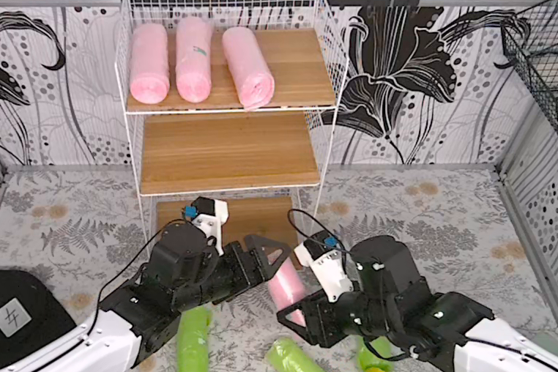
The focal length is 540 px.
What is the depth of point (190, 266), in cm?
63.9
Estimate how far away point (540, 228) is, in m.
1.155
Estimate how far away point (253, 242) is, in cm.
71.5
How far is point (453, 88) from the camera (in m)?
1.120
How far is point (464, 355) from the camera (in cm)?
54.8
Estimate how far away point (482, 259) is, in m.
1.073
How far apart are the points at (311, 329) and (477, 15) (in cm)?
69.3
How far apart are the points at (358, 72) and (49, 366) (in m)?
0.853
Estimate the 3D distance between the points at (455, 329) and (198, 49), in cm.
48.0
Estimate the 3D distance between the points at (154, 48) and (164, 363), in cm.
52.8
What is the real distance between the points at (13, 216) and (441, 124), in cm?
96.2
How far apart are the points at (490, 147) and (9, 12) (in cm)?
106.7
